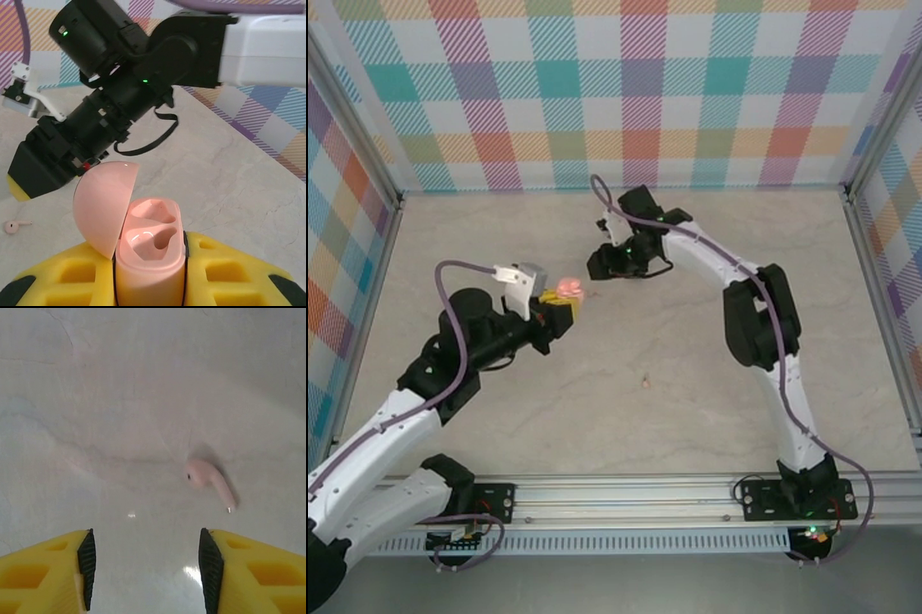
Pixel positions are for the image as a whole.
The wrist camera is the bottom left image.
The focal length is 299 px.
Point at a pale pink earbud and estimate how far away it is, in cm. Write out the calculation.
Pixel: (203, 471)
Edges: (186, 462), (236, 499)
Size in the image = sqrt((236 - 186)^2 + (499 - 462)^2) = 62 px
True size: about 3.2 cm
Distance from the camera = focal length * true size / size in the image = 299 * 3.2 / 62 = 15.4 cm
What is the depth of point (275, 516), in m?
0.14
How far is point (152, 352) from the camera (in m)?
0.18
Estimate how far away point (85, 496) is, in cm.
20.9
